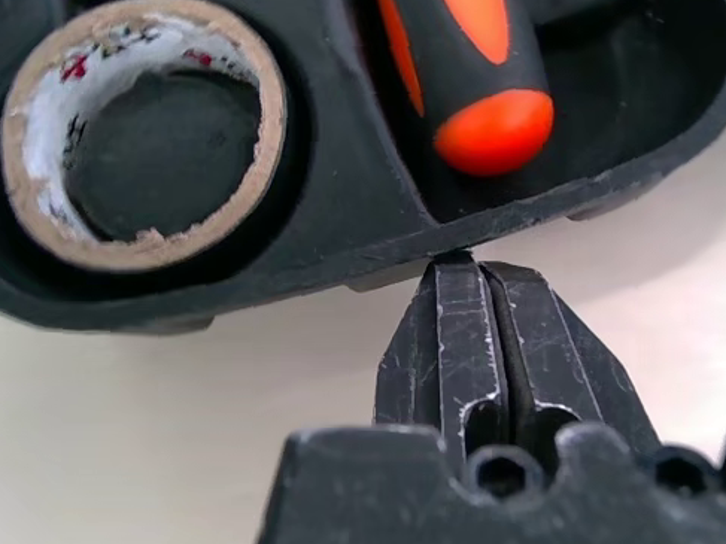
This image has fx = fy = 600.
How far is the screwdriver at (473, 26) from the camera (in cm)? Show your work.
Actual span ~ 2.7 cm
Opposite edges: (391, 50), (525, 12)
Span in pixels = sqrt((525 - 391)**2 + (50 - 12)**2) = 139 px
Depth = focal length * actual span / span in pixels = 600 * 2.7 / 139 = 11.7 cm
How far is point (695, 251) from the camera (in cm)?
12.3
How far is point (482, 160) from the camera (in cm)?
11.1
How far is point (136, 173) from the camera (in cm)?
12.0
